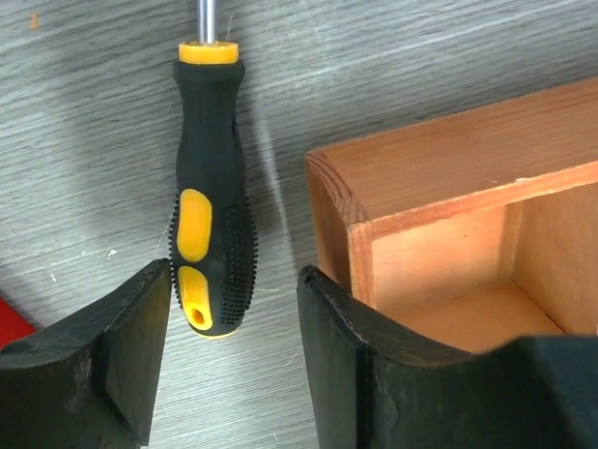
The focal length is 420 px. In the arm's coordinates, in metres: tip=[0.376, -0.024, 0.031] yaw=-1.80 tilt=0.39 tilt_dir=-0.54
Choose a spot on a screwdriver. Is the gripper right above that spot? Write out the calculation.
Screwdriver: at (213, 233)
Spot straight below the gripper: (232, 272)
Error right in the picture: about -0.006 m
Error up in the picture: about 0.021 m
Picture right, in the arm's axes = (cos(yaw), sin(yaw)) = (cos(-1.80), sin(-1.80)) = (-0.227, -0.974)
Picture up, in the arm's axes = (-sin(yaw), cos(yaw)) = (0.974, -0.227)
Move = error right * picture right + error up * picture up = -0.006 * (-0.227, -0.974) + 0.021 * (0.974, -0.227) = (0.022, 0.001) m
Target = tip + move = (0.376, -0.024) + (0.022, 0.001) = (0.398, -0.023) m
Distance to move = sqrt(0.022^2 + 0.001^2) = 0.022 m
Lined up (within 0.02 m)? 0.022 >= 0.02, so no
